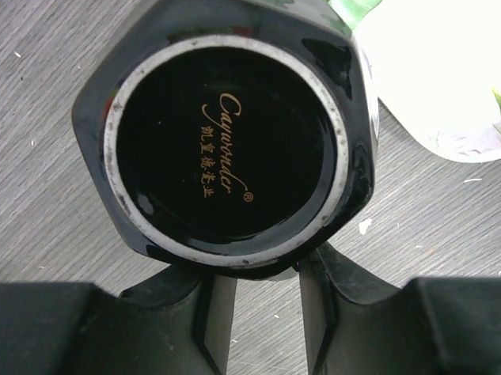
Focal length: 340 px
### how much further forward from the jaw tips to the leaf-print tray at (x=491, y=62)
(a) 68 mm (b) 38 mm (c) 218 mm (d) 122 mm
(a)

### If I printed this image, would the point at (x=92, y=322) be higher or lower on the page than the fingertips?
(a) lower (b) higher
(a)

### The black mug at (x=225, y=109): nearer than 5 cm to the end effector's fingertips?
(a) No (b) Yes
(a)

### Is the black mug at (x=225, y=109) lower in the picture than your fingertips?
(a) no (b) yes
(a)

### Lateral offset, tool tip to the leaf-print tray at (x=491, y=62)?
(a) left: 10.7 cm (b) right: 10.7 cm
(b)

